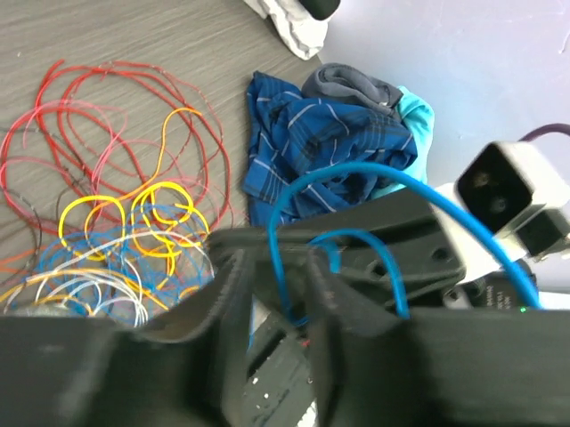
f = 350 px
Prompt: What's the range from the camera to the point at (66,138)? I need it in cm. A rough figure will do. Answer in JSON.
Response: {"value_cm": 39}

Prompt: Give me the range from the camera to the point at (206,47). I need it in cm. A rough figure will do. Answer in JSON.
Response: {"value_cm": 51}

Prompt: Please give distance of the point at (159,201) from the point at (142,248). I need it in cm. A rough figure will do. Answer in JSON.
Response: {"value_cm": 6}

